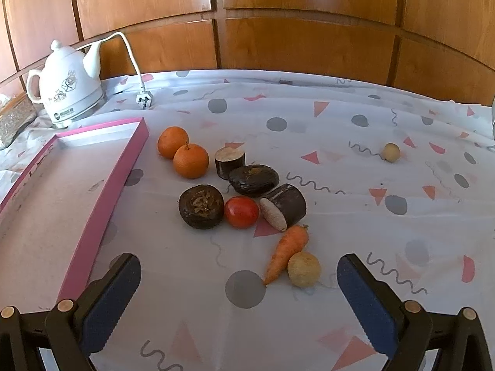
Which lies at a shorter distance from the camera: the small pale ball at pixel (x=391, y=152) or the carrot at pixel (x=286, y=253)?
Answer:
The carrot, I think.
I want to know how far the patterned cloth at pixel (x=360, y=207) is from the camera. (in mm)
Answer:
The depth is 225 mm.
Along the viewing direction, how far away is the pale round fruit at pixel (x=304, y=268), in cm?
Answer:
16.0 cm, roughly.
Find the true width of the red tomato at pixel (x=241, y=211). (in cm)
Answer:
It measures about 3.0 cm.
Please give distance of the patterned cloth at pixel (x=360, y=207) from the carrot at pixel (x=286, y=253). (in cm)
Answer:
Estimated: 10.5 cm.
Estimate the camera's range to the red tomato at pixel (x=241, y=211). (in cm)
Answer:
It's about 20.5 cm away.
